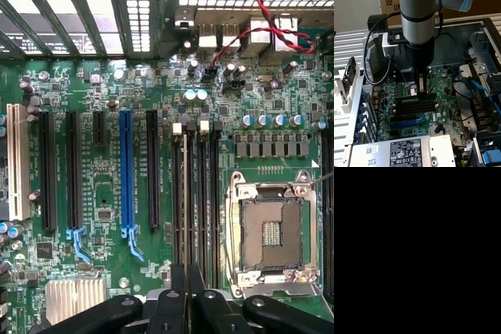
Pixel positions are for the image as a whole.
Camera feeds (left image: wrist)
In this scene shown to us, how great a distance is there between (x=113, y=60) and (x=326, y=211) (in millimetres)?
212

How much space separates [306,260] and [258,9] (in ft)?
0.65

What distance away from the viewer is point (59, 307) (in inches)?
8.24

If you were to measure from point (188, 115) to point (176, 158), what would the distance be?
0.04 meters

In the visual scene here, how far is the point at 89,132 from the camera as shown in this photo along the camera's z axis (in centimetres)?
21.8

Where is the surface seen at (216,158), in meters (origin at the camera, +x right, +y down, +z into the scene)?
(0.039, -0.007, 0.219)

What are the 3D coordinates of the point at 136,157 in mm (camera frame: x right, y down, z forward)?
(-24, -8, 220)

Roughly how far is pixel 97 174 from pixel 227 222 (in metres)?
0.11

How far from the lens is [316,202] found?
228mm

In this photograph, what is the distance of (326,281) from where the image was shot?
0.23 metres

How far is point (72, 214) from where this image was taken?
21.2 cm

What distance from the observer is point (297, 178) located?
0.745ft

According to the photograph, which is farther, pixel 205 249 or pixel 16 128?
pixel 205 249

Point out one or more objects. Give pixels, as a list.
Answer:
- ram (184, 194)

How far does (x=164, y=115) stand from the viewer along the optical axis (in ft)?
0.72

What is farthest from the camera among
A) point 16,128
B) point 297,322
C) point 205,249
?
point 205,249

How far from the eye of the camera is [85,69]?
218mm

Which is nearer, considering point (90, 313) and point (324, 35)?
point (90, 313)
